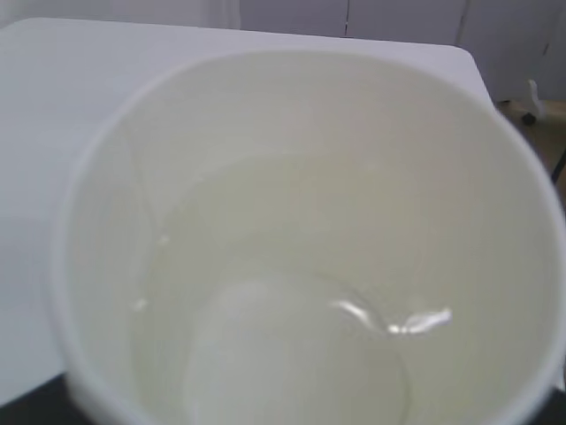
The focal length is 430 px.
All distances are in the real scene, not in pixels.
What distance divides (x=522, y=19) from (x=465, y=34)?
0.196 meters

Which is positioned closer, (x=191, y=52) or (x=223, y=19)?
(x=191, y=52)

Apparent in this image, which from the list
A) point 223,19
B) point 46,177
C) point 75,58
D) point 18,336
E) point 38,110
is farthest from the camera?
point 223,19

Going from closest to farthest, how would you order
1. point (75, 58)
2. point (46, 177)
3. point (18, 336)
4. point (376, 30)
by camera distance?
point (18, 336) → point (46, 177) → point (75, 58) → point (376, 30)

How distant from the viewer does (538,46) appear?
1.677 m

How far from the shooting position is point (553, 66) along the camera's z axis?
1.723m

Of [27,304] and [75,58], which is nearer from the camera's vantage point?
[27,304]

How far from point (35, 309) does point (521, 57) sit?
1.920 meters

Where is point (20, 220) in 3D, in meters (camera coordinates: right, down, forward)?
(-0.177, 0.015, 0.297)

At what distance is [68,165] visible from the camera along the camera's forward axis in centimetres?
34.8

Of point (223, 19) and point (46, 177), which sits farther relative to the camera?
point (223, 19)

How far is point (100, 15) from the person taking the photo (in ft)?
2.500

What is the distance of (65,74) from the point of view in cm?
47.2

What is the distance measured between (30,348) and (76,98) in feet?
0.926

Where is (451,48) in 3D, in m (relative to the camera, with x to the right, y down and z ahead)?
(0.209, -0.186, 0.544)

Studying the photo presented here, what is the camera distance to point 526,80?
1.777 m

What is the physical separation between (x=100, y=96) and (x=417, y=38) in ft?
5.123

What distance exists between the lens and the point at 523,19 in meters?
1.620

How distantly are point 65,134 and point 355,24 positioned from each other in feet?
5.090

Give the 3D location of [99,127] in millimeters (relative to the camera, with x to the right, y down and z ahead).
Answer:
(-165, -64, 393)

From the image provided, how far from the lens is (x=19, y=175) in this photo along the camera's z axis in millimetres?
334

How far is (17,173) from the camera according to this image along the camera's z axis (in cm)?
33.5

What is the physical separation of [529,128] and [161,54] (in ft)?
5.811
